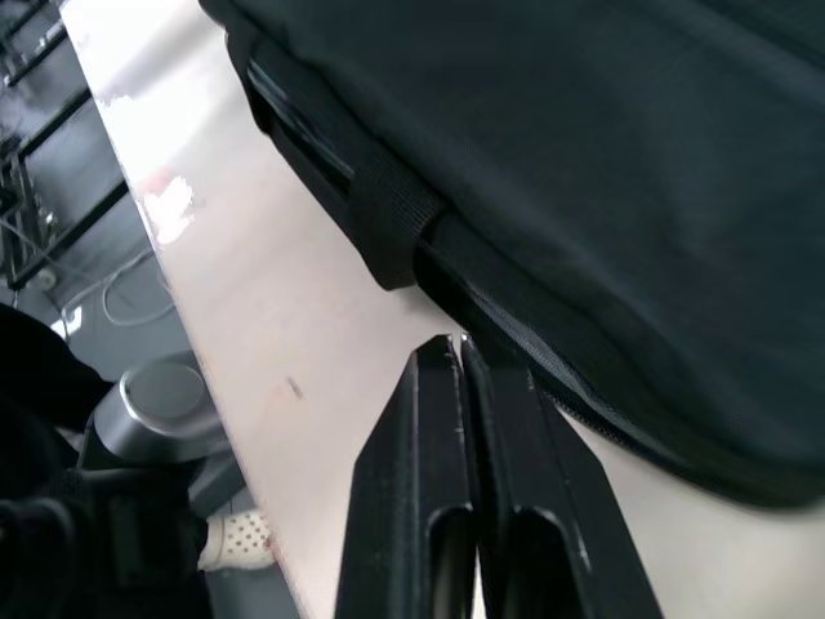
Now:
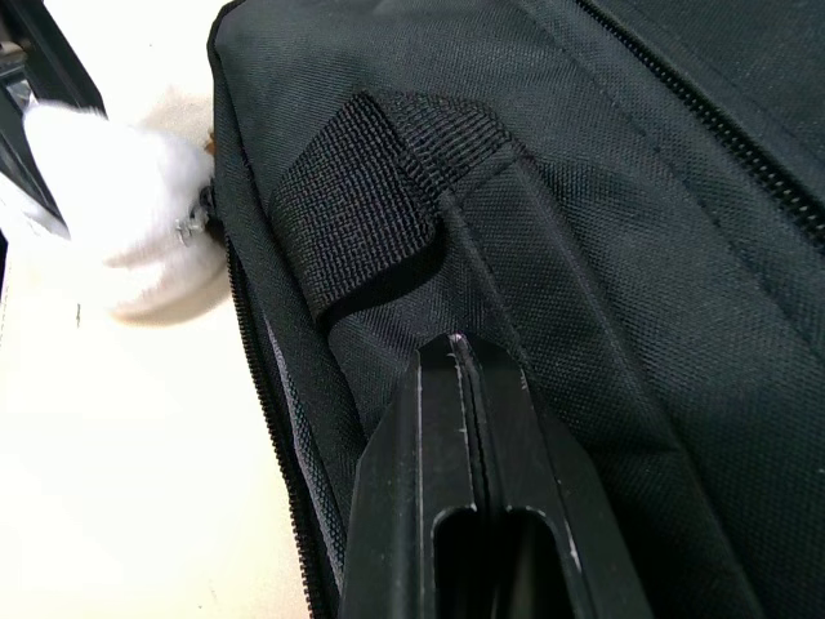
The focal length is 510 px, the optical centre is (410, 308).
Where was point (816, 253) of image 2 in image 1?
out of view
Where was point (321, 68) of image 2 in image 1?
[287, 0]
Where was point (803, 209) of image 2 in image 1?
out of view
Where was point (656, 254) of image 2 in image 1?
out of view
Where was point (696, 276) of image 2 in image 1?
out of view
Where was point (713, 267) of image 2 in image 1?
out of view
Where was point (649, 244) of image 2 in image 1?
out of view
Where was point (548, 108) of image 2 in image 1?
out of view
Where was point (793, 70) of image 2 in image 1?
out of view
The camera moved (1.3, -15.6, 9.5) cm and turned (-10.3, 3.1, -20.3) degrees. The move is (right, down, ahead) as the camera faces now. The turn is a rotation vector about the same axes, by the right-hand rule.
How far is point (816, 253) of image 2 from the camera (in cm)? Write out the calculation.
Same point in image 1: out of view, so can't triangulate
Depth ≈ 7.6 cm
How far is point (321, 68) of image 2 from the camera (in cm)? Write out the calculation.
Same point in image 1: (287, 0)
Lens distortion: small
Without the rotation = (287, 0) rotated by (10.3, -3.1, 20.3) degrees = (389, -179)
Parallax in y = -179 - 68 = -247 px
Pixels from centre = -179 - 308 = -487 px
Depth = (focal length * move down - pixels from centre * move ahead) / parallax = (510 * (-15.6) - (-487) * 9.5) / (-247) = (-7956 - (-4626.5)) / (-247) = -3329.5 / (-247) = 13.5 cm
